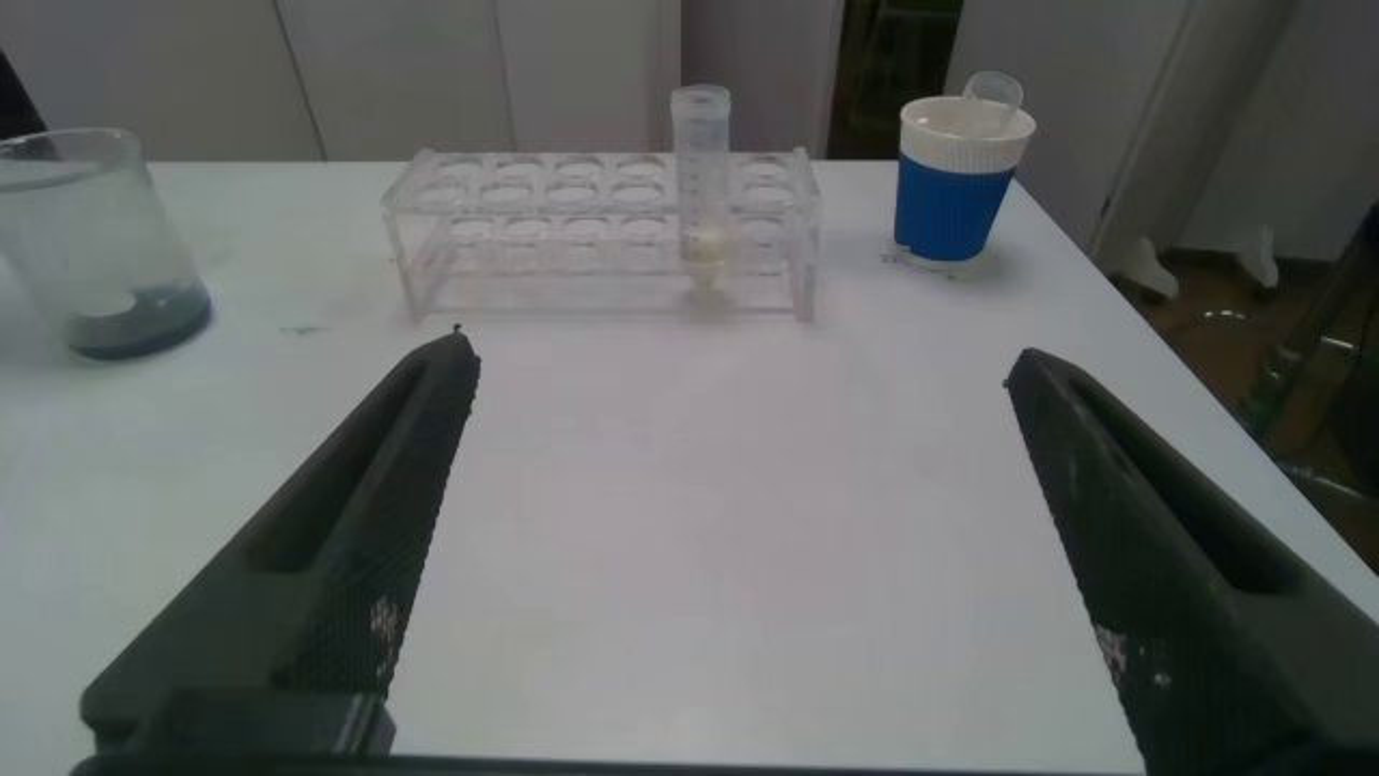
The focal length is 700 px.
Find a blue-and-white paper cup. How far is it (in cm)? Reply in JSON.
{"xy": [955, 164], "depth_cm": 40.7}
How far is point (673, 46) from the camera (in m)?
1.029
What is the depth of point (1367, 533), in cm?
109.9
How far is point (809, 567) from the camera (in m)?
0.277
